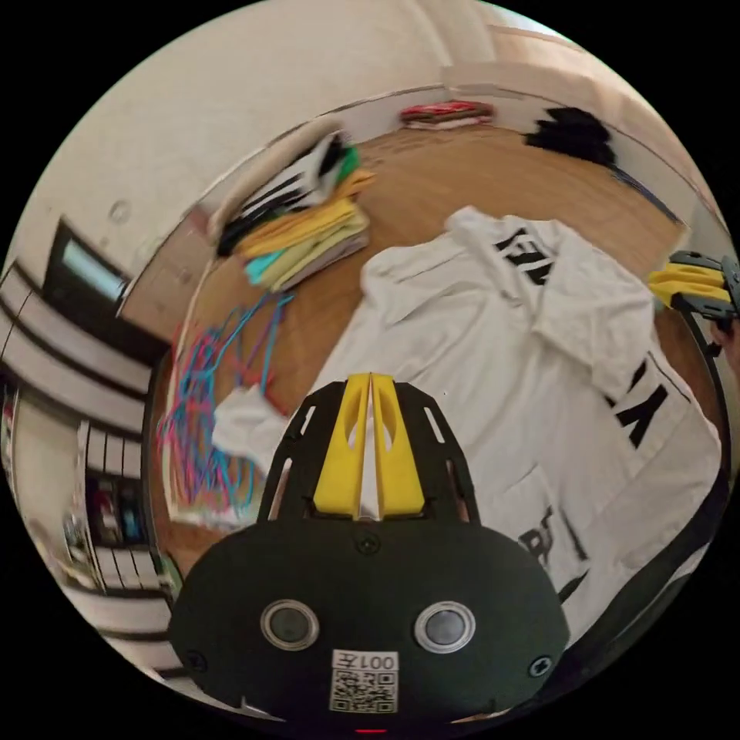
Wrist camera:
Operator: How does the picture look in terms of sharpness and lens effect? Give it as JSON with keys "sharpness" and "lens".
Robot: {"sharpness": "somewhat blurry in the background", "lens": "round fisheye view with black corners"}
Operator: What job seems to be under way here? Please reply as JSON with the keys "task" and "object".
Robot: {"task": "folding or arranging clothes", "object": "white garment with black lettering"}
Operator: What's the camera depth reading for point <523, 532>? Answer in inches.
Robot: 6.3 inches or so.
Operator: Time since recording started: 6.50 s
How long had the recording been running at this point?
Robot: 6.50 s
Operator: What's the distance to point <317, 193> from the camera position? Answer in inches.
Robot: 10.2 inches from the camera.
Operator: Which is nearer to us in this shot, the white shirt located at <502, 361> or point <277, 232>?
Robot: The white shirt located at <502, 361> is the nearer one.
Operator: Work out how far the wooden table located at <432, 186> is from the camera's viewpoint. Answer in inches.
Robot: Around 18.3 inches.
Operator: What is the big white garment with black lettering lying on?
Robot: It is lying on a brown, wood-coloured surface.
